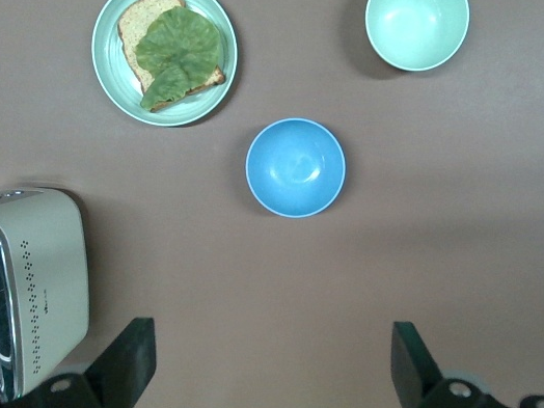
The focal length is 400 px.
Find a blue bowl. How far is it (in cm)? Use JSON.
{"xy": [294, 163], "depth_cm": 59.3}
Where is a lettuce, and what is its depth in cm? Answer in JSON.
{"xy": [179, 47], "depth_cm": 54.5}
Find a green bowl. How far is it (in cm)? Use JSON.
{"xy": [416, 12], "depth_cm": 55.9}
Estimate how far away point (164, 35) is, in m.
0.544
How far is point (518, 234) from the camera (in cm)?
61.6
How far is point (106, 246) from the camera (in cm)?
61.4
